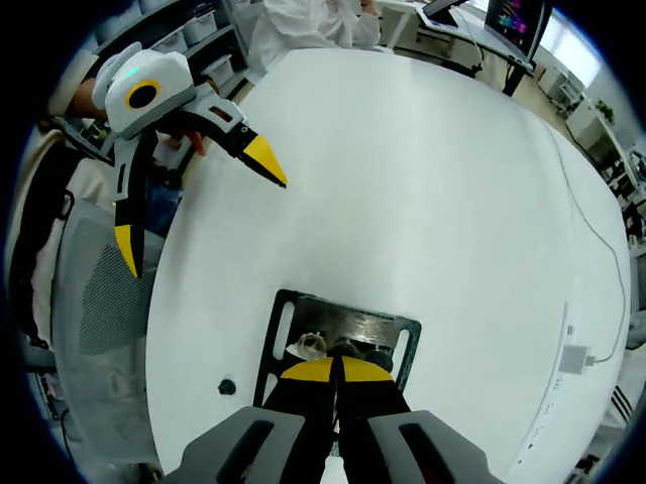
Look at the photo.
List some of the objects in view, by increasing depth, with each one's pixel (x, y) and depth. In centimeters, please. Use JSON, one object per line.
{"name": "small black object", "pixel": [383, 359], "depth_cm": 11.9}
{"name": "small black object", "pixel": [342, 348], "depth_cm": 12.8}
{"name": "small black object", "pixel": [226, 387], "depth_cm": 16.8}
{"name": "white desk", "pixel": [421, 191], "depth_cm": 20.9}

